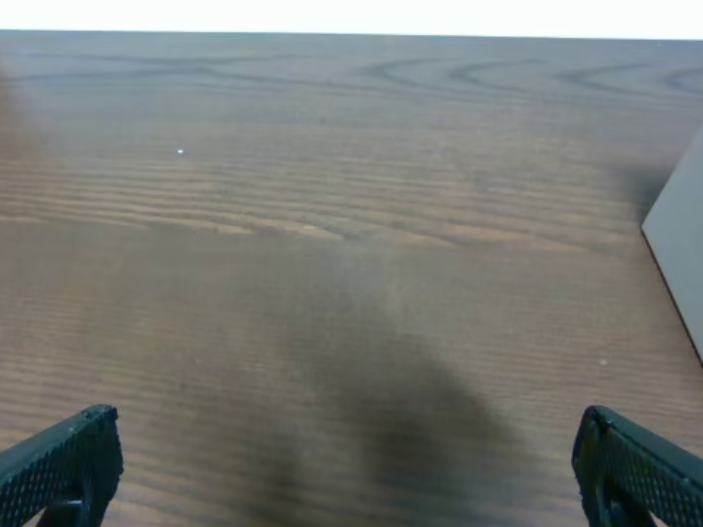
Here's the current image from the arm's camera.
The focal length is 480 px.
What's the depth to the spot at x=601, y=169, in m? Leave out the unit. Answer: 0.369
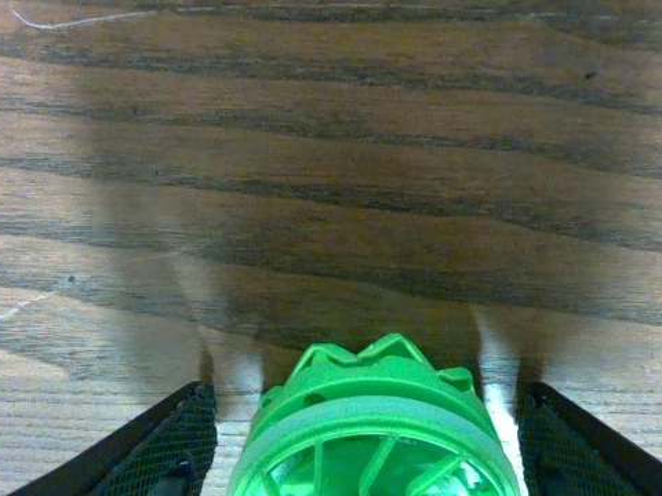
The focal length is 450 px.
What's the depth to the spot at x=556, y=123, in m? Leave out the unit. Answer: 0.073
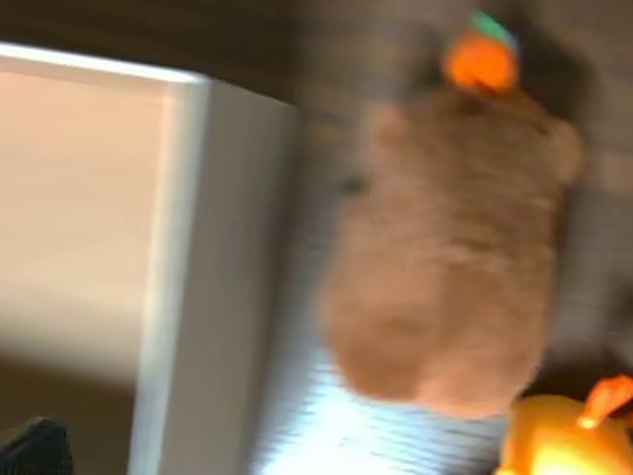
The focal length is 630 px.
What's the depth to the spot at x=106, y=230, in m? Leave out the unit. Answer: 0.285
